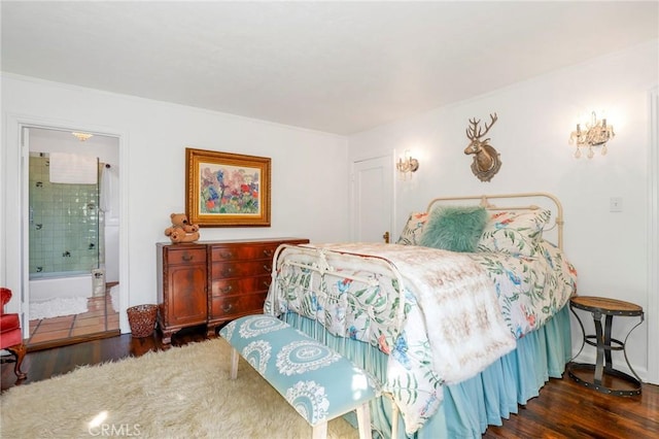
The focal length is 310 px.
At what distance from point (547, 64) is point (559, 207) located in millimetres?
1236

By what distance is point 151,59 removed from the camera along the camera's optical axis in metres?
2.54

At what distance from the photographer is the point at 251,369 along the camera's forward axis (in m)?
2.47

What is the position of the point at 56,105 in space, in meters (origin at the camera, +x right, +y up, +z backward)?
(-2.60, 1.08, -2.98)

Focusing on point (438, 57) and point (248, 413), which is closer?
point (248, 413)

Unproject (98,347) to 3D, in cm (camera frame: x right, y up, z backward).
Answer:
(-218, -121, -296)

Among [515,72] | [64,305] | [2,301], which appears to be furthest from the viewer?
[64,305]

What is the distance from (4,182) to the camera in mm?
2773

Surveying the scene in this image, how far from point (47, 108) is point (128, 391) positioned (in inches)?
105

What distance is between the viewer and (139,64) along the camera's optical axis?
2.62 meters

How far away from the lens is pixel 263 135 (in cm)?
424

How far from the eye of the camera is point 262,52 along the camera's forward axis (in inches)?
96.2

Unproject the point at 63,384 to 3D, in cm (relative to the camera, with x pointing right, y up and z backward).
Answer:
(-191, -119, -226)

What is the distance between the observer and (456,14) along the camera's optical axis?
6.53ft

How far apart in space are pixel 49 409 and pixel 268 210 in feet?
9.09

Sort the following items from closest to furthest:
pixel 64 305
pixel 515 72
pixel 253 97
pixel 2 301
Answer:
pixel 2 301, pixel 515 72, pixel 253 97, pixel 64 305

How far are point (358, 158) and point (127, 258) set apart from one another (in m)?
3.31

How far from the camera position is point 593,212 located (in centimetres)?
262

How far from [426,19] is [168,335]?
3.44m

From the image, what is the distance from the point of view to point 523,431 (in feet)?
5.82

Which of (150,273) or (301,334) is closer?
(301,334)

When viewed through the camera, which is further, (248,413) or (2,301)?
(2,301)

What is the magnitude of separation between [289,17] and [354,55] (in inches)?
25.8
